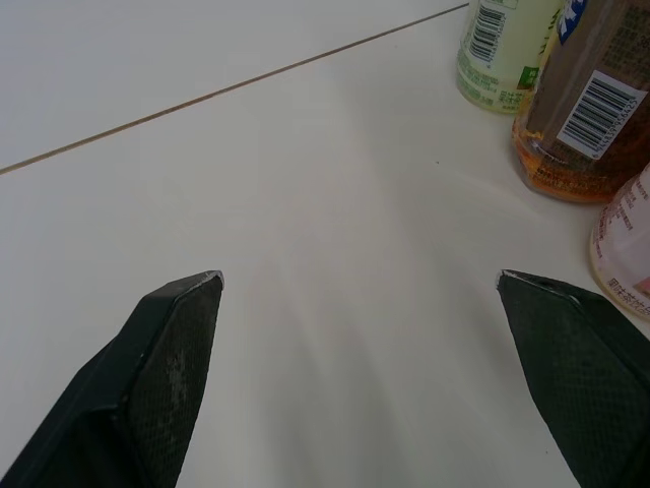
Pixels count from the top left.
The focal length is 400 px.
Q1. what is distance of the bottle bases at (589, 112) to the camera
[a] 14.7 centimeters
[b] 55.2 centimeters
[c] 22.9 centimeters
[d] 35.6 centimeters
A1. a

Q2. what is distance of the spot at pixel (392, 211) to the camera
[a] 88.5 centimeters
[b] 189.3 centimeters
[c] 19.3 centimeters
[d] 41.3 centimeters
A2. c

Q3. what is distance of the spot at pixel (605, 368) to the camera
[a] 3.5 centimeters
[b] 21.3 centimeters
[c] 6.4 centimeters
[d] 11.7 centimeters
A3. c

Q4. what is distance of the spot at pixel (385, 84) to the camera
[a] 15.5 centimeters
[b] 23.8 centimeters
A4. b

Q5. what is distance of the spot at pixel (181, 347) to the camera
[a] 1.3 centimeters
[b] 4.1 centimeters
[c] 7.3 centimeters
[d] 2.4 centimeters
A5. c

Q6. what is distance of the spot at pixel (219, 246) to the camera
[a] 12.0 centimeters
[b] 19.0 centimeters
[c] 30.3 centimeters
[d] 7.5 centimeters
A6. b

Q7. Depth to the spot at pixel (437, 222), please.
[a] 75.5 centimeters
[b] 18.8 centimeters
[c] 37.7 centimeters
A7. b

